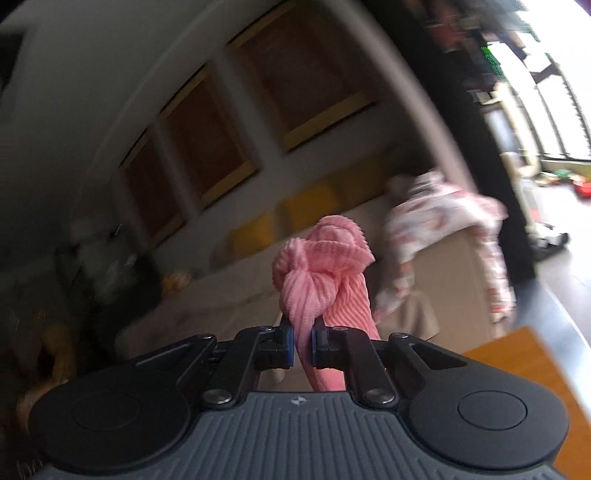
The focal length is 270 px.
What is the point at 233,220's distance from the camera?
206.3cm

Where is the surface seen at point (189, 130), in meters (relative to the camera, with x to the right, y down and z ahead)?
(-0.899, -0.998, 2.006)

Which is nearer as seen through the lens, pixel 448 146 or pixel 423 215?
pixel 423 215

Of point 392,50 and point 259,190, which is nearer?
point 392,50

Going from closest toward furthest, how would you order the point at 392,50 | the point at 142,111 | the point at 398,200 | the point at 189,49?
the point at 392,50
the point at 398,200
the point at 189,49
the point at 142,111

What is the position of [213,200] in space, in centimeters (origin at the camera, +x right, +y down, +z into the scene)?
(-67.2, -40.1, 208.9)

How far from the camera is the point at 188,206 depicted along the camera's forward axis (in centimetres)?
222.8

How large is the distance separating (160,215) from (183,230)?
35.7 cm

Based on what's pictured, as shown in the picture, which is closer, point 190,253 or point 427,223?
point 427,223

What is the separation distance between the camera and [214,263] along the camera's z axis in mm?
2200

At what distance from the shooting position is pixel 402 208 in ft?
2.73

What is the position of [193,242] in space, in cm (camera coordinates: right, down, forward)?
(-91.8, -7.6, 230.7)

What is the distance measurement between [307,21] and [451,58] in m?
1.03

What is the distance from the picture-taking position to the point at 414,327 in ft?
2.66

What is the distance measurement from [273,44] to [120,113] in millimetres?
1513

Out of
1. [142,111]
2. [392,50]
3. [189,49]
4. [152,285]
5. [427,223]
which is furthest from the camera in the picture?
[152,285]

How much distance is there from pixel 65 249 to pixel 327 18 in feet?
9.78

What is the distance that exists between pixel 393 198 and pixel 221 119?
139.5 centimetres

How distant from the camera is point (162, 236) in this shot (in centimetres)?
248.8

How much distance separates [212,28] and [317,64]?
0.89 meters

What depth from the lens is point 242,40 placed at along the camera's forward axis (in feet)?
5.21

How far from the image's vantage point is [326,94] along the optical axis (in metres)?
1.50

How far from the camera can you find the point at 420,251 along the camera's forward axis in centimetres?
75.0
